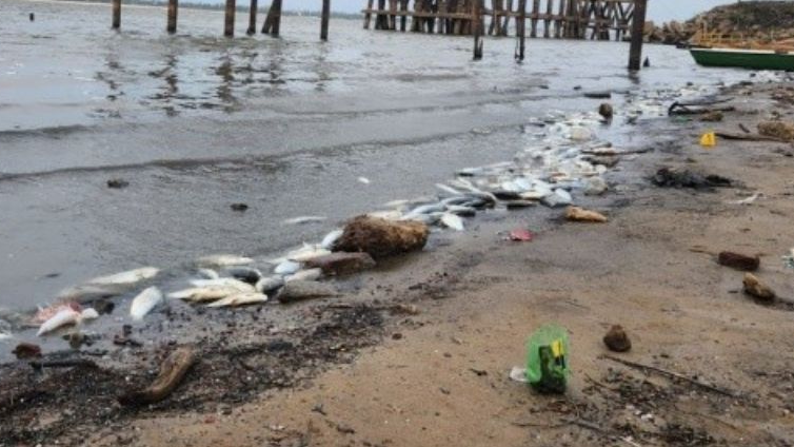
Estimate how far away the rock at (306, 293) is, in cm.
543.0
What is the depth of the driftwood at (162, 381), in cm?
374.0
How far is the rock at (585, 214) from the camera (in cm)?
752.0
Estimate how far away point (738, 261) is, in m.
5.809
